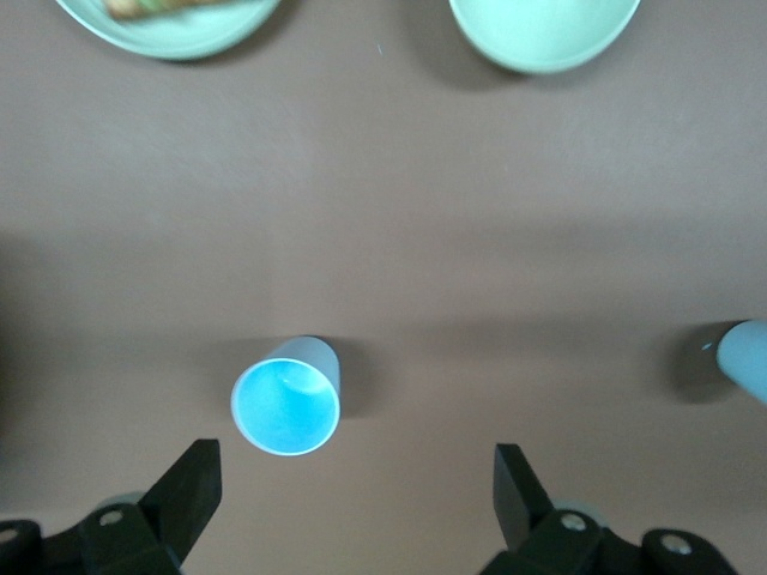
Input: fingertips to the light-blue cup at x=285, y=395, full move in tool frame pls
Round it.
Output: left: 8 cm, down: 5 cm, forward: 24 cm
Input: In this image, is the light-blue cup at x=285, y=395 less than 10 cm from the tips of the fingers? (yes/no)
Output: no
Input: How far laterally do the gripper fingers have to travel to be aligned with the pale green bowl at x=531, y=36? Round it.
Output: right: 12 cm
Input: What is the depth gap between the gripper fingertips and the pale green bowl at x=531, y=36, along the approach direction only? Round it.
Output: 20 cm
